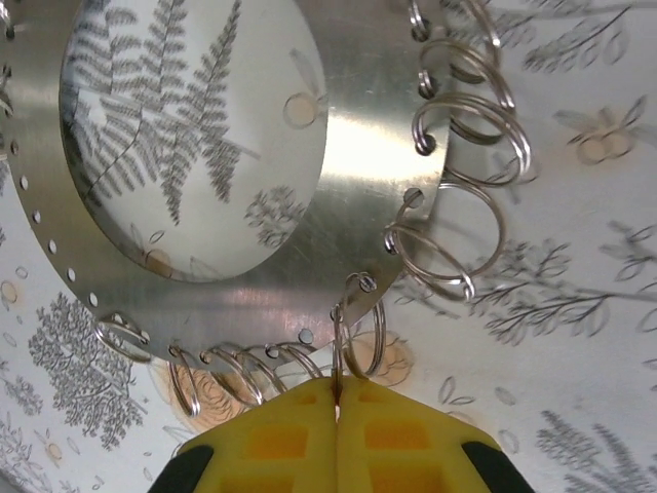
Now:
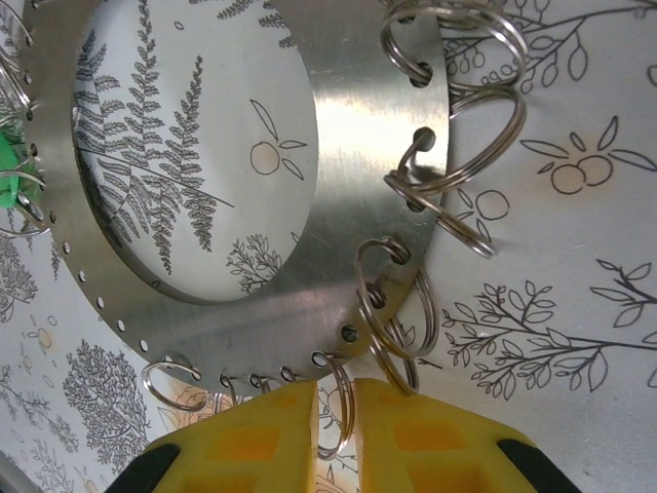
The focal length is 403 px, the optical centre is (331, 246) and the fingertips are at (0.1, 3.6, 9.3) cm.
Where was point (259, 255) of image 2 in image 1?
[283, 207]
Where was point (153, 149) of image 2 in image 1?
[171, 93]
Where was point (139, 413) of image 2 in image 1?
[123, 370]
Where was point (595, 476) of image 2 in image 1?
[586, 408]
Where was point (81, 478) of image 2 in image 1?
[42, 441]
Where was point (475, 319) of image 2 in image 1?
[495, 273]
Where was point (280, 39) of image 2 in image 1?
out of view
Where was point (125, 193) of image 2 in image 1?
[131, 138]
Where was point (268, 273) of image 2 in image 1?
[290, 227]
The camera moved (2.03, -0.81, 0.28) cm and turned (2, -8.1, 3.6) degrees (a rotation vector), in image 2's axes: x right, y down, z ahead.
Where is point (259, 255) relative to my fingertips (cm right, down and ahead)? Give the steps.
Match in image 1: (283, 207)
Lens distortion: small
Without the rotation = (283, 207) rotated by (-2, 8.1, -3.6) degrees = (338, 223)
Parallax in x = 338 - 259 = 79 px
Pixels from centre = 338 - 331 = 7 px
Depth = (focal length * move right - pixels from centre * move ahead) / parallax = (403 * 2.03 - 7 * 0.28) / 79 = (818.09 - 1.96) / 79 = 816.13 / 79 = 10.3 cm
Right of the camera = (x - centre x) * depth / focal length = (259 - 331) * 10.3 / 403 = -1.8 cm
Down from the camera = (y - centre y) * depth / focal length = (255 - 246) * 10.3 / 403 = 0.2 cm
Offset = (right, down, depth) - fingertips = (-1.8, 0.2, 10.3) - (0.1, 3.6, 9.3) = (-1.9, -3.4, 1.0) cm
Would closing now pinch that exact spot? no
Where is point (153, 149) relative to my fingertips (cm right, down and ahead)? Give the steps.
Match in image 1: (171, 93)
Lens distortion: small
Without the rotation = (171, 93) rotated by (-2, 8.1, -3.6) degrees = (227, 123)
Parallax in x = 227 - 153 = 74 px
Pixels from centre = 227 - 331 = -104 px
Depth = (focal length * move right - pixels from centre * move ahead) / parallax = (403 * 2.03 - (-104) * 0.28) / 74 = (818.09 - (-29.12)) / 74 = 847.21 / 74 = 11.4 cm
Right of the camera = (x - centre x) * depth / focal length = (153 - 331) * 11.4 / 403 = -5.0 cm
Down from the camera = (y - centre y) * depth / focal length = (149 - 246) * 11.4 / 403 = -2.7 cm
Offset = (right, down, depth) - fingertips = (-5.0, -2.7, 11.4) - (0.1, 3.6, 9.3) = (-5.1, -6.3, 2.1) cm
Would closing now pinch that exact spot? no
